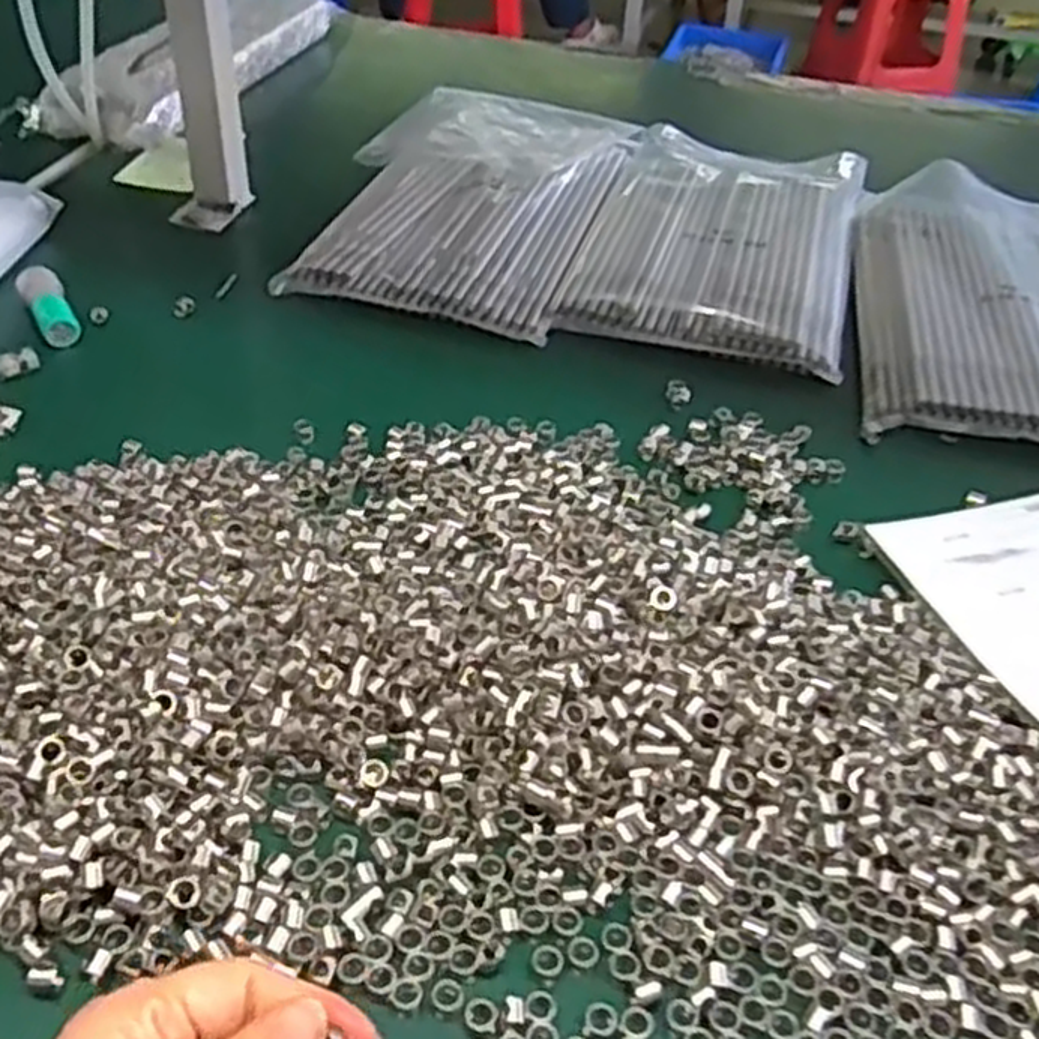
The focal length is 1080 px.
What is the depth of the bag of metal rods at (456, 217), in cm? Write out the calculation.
Edge pixels: (270, 294), (639, 128)
Actual size: about 29.8 cm
Apparent size = sqrt((639 - 270)^2 + (294 - 128)^2) = 405 px
Depth = focal length * actual size / apparent size = 1080 * 29.8 / 405 = 79.5 cm
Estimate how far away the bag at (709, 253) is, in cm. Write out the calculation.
Edge pixels: (580, 245), (848, 299)
Actual size: about 20.2 cm
Apparent size = sqrt((848 - 580)^2 + (299 - 245)^2) = 273 px
Depth = focal length * actual size / apparent size = 1080 * 20.2 / 273 = 79.9 cm
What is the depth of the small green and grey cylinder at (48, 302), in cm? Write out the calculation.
Edge pixels: (29, 266), (70, 347)
Actual size: about 5.6 cm
Apparent size = sqrt((70 - 29)^2 + (347 - 266)^2) = 91 px
Depth = focal length * actual size / apparent size = 1080 * 5.6 / 91 = 66.5 cm
